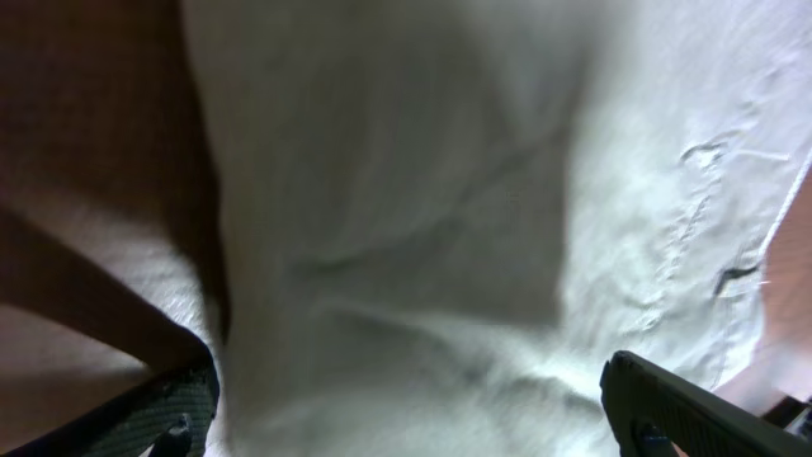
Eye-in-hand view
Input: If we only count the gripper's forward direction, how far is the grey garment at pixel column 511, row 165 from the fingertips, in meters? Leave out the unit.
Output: 0.050
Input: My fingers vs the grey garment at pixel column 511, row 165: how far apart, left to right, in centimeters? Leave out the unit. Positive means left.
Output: -3.2
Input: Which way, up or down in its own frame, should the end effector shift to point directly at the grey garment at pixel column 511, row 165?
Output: up
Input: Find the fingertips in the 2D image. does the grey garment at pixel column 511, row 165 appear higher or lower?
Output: higher
